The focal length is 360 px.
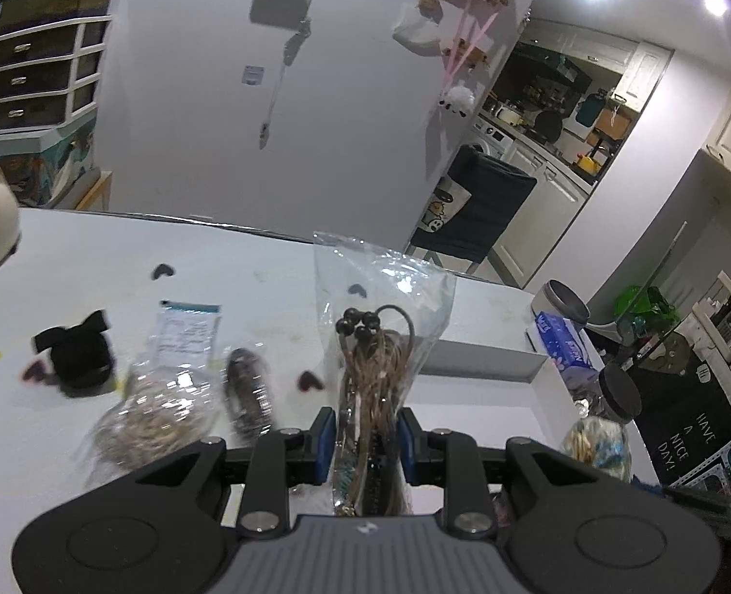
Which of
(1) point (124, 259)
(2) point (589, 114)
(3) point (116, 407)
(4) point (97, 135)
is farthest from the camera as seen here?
(2) point (589, 114)

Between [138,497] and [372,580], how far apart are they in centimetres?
5.1

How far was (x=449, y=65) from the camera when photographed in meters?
0.87

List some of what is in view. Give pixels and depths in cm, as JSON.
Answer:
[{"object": "black bow clip", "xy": [77, 362], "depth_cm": 23.9}, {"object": "white table", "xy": [101, 250], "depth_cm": 37.2}]

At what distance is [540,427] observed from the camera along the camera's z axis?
0.42m

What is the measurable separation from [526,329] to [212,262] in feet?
1.64

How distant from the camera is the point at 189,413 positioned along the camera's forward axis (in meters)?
0.27

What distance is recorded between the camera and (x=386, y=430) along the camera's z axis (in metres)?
0.13

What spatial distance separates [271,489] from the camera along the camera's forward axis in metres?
0.07

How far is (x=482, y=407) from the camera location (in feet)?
1.34

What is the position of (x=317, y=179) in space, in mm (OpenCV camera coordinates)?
(-151, -374, 1090)

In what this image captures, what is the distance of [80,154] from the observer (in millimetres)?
742

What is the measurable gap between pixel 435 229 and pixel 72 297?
1225 mm

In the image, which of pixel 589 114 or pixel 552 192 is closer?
pixel 552 192

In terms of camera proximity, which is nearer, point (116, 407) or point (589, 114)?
point (116, 407)

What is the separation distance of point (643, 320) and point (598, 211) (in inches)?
24.39

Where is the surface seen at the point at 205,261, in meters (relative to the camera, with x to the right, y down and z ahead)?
(-0.203, -0.048, 0.426)

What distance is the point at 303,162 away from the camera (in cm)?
104.6
